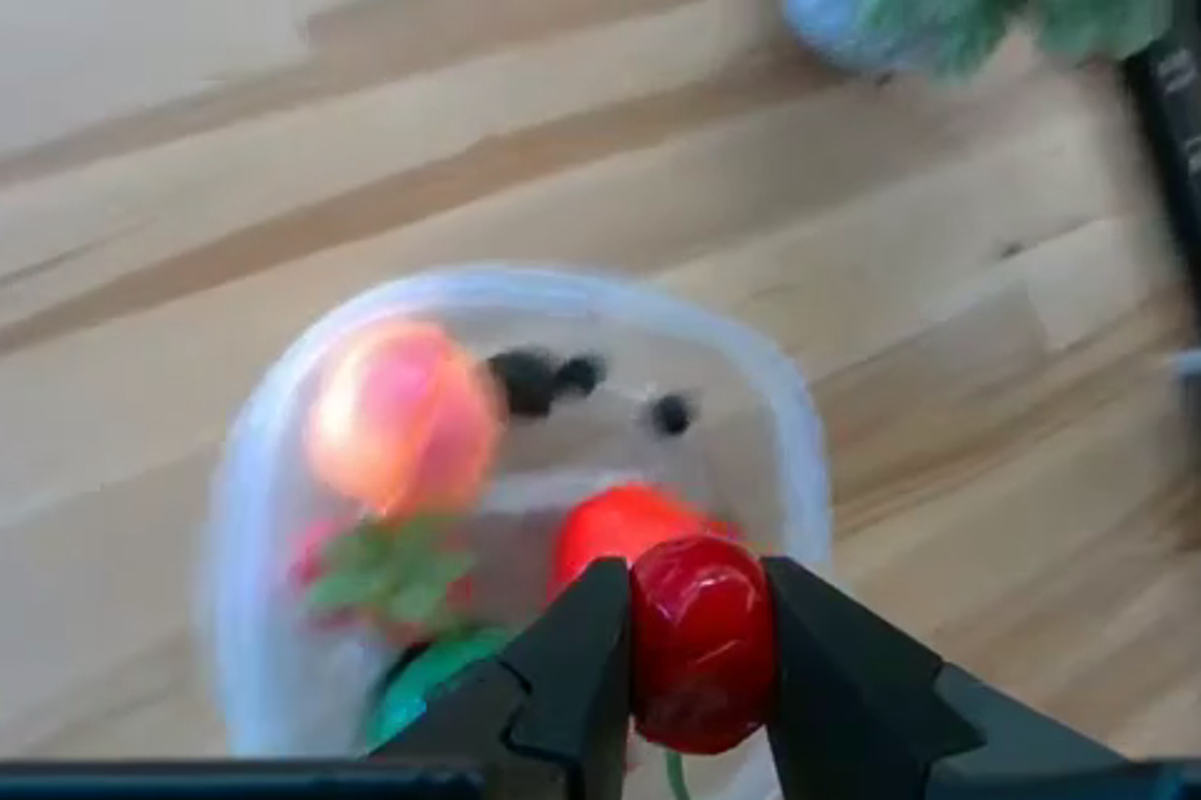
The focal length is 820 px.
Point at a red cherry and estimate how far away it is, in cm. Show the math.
Pixel: (703, 600)
Edges: (704, 537), (704, 753)
Apparent size = 753 - 537 = 216 px
True size ≈ 2.6 cm
Distance = focal length × true size / apparent size = 820 × 2.6 / 216 = 9.9 cm
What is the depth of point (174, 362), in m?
0.236
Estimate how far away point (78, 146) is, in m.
0.229
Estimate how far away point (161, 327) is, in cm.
23.5
